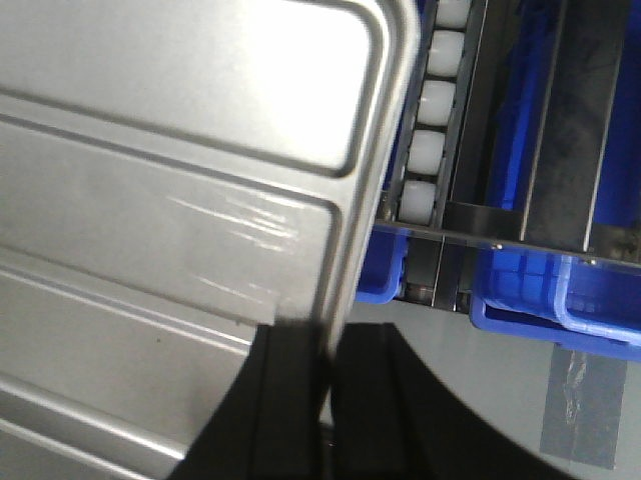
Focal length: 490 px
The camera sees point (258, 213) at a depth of 13.1 centimetres.
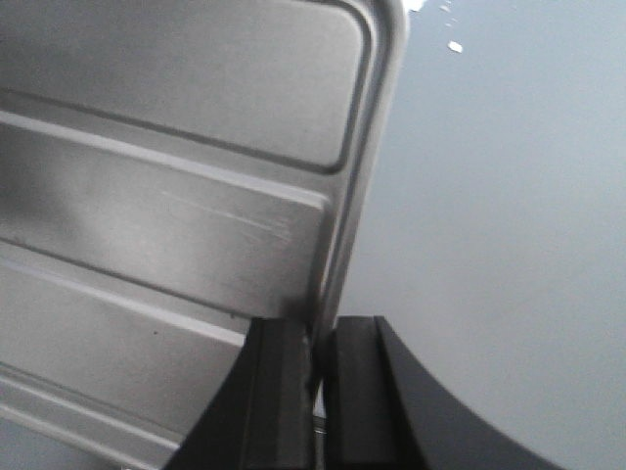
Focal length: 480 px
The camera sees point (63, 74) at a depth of 12.5 centimetres.
